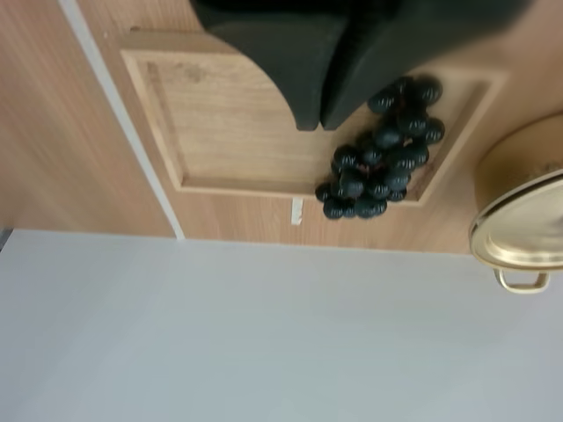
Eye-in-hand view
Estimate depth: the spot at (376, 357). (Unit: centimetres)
41.4 cm
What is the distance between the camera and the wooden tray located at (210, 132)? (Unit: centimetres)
30.8 cm
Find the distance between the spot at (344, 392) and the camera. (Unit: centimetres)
39.2 cm
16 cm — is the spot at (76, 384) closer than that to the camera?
nope
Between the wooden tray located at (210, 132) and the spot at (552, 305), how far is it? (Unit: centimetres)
49.1 cm
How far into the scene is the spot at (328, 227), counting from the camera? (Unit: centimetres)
45.0 cm
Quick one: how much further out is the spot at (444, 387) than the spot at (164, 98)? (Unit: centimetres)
11.4 cm
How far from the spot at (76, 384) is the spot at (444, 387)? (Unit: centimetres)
42.9 cm
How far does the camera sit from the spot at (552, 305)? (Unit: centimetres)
45.1 cm
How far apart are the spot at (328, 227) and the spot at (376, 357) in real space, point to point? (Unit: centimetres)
17.0 cm
